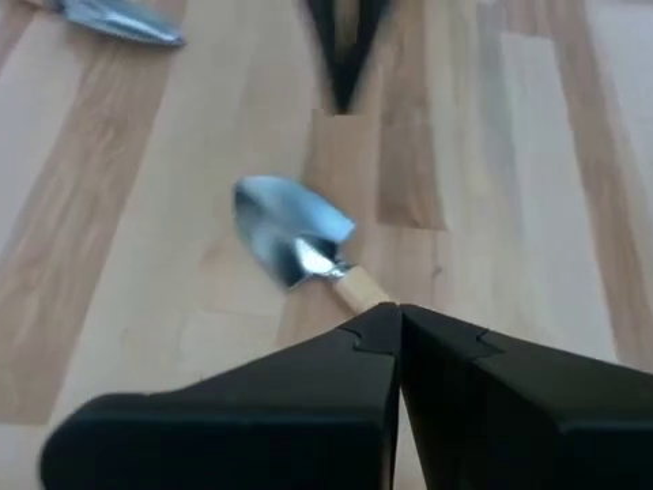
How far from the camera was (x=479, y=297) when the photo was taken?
22.8cm

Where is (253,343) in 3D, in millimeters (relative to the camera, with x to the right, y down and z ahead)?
(-33, 46, 208)

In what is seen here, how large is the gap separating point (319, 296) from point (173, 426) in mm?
187

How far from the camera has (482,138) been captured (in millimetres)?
277

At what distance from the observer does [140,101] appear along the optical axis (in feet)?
0.87

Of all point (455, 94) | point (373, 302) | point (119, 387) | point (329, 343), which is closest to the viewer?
point (329, 343)

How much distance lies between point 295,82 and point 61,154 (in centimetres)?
13.8

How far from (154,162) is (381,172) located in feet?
0.41

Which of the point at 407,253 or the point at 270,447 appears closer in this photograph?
the point at 270,447

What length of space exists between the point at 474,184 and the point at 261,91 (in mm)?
142

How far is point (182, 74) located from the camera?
278mm

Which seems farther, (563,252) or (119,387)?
(563,252)

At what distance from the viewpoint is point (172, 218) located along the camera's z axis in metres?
0.23

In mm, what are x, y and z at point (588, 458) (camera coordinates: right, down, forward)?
(22, 18, 35)

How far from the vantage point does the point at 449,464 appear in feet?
0.22

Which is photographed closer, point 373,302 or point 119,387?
point 119,387

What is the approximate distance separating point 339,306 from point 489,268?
85 mm

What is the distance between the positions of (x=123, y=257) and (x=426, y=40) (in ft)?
0.81

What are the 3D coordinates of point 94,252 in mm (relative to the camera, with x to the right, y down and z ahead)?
(-111, 4, 221)

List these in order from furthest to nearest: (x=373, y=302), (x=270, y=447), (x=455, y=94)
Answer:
1. (x=455, y=94)
2. (x=373, y=302)
3. (x=270, y=447)

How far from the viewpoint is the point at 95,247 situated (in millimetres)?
223

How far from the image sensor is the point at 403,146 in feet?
0.88

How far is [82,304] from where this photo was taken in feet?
0.69
